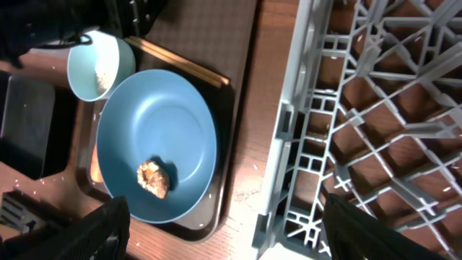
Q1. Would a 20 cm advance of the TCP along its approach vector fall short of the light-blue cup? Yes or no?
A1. Yes

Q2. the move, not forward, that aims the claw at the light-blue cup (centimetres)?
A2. Adjust 25.3 cm left and 0.7 cm up.

